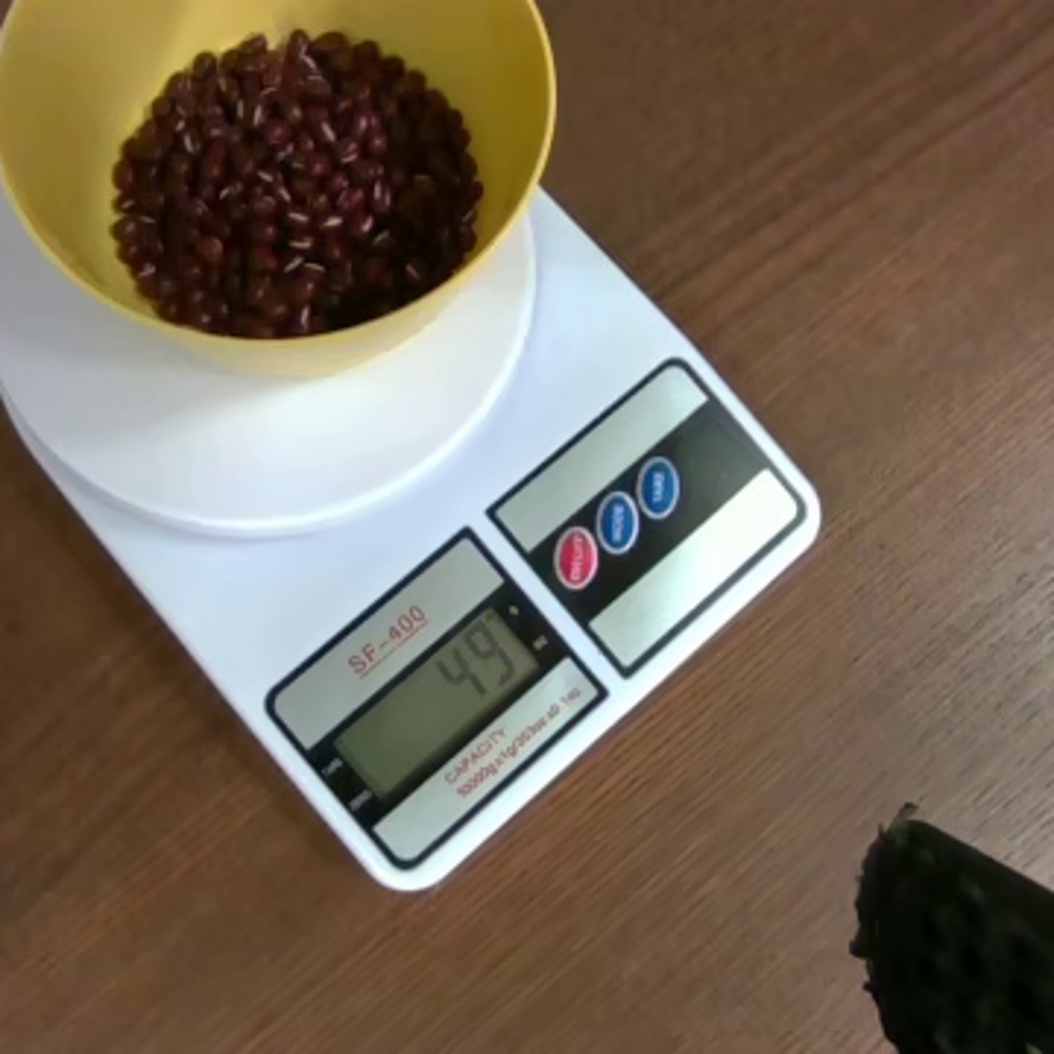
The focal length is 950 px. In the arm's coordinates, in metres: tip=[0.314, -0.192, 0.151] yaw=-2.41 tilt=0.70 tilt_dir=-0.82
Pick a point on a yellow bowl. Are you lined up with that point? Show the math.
Yellow bowl: pixel (89, 54)
Going straight down, the gripper lands at: (443, 809)
Gap right in the picture ≈ -0.082 m
Gap up in the picture ≈ 0.169 m
Picture right, in the arm's axes = (cos(yaw), sin(yaw)) = (cos(-2.41), sin(-2.41)) = (-0.744, -0.668)
Picture up, in the arm's axes = (-sin(yaw), cos(yaw)) = (0.668, -0.744)
Move = gap right × picture right + gap up × picture up = -0.082 × (-0.744, -0.668) + 0.169 × (0.668, -0.744) = (0.174, -0.071) m
Target = tip + move = (0.314, -0.192) + (0.174, -0.071) = (0.488, -0.263) m
Length of the move = √(0.174² + (-0.071)²) = 0.188 m
Lined up (within 0.02 m)? 0.188 ≥ 0.02, so no
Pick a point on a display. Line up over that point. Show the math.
Display: pixel (478, 668)
Going straight down, the gripper lands at: (443, 809)
Gap right in the picture ≈ 0.009 m
Gap up in the picture ≈ 0.034 m
Picture right, in the arm's axes = (cos(yaw), sin(yaw)) = (cos(-2.41), sin(-2.41)) = (-0.744, -0.668)
Picture up, in the arm's axes = (-sin(yaw), cos(yaw)) = (0.668, -0.744)
Move = gap right × picture right + gap up × picture up = 0.009 × (-0.744, -0.668) + 0.034 × (0.668, -0.744) = (0.016, -0.031) m
Target = tip + move = (0.314, -0.192) + (0.016, -0.031) = (0.330, -0.223) m
Length of the move = √(0.016² + (-0.031)²) = 0.035 m
Lined up before moving (within 0.02 m)? 0.035 ≥ 0.02, so no
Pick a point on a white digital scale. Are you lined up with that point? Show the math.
White digital scale: pixel (440, 540)
Going straight down, the gripper lands at: (443, 809)
Gap right in the picture ≈ -0.001 m
Gap up in the picture ≈ 0.067 m
Picture right, in the arm's axes = (cos(yaw), sin(yaw)) = (cos(-2.41), sin(-2.41)) = (-0.744, -0.668)
Picture up, in the arm's axes = (-sin(yaw), cos(yaw)) = (0.668, -0.744)
Move = gap right × picture right + gap up × picture up = -0.001 × (-0.744, -0.668) + 0.067 × (0.668, -0.744) = (0.046, -0.049) m
Target = tip + move = (0.314, -0.192) + (0.046, -0.049) = (0.360, -0.241) m
Length of the move = √(0.046² + (-0.049)²) = 0.067 m
Lined up (within 0.02 m)? 0.067 ≥ 0.02, so no
